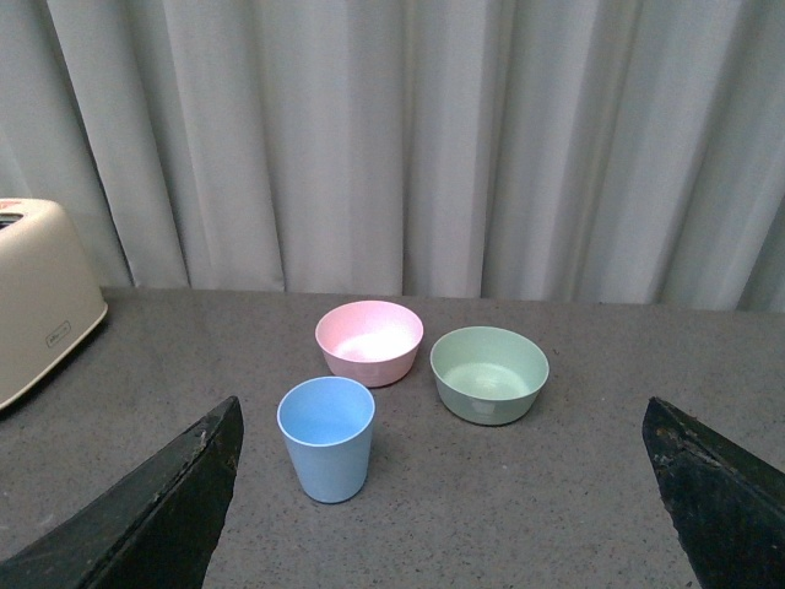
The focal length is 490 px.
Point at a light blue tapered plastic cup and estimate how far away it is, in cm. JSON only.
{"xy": [325, 414], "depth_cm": 42.9}
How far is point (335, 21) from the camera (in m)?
0.517
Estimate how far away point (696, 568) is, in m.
0.085
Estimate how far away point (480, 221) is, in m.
0.647
